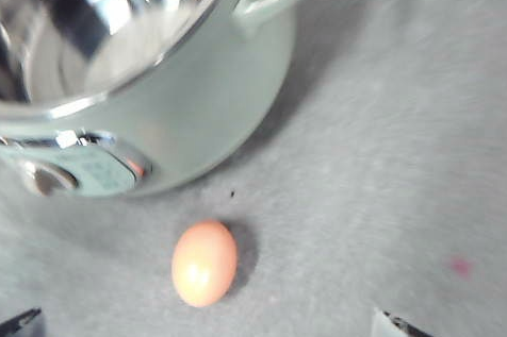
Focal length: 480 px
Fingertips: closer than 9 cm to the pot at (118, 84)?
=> No
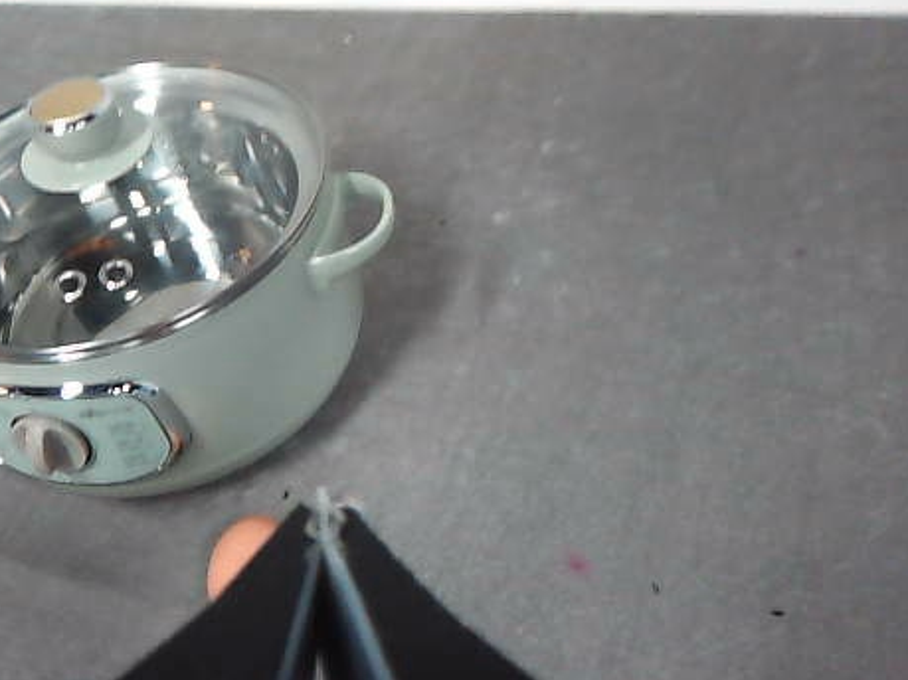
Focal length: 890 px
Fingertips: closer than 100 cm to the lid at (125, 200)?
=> Yes
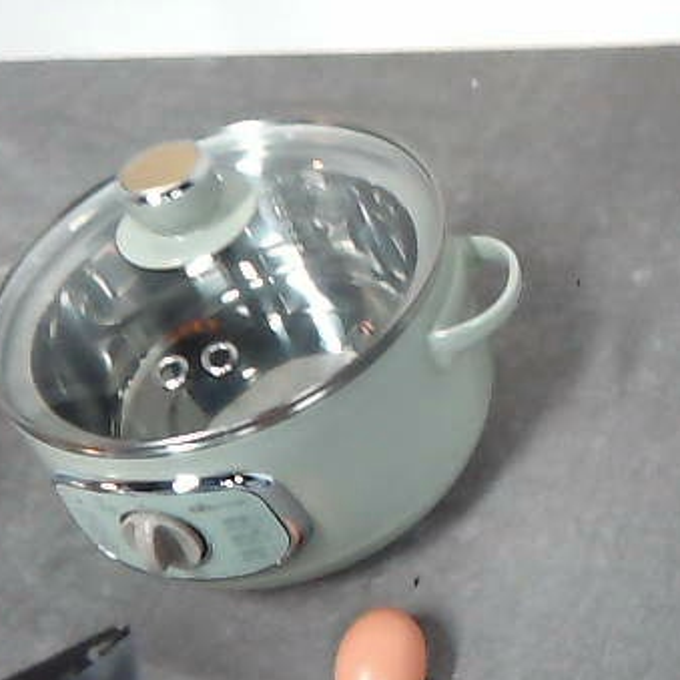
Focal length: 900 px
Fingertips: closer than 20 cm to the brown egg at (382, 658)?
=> No
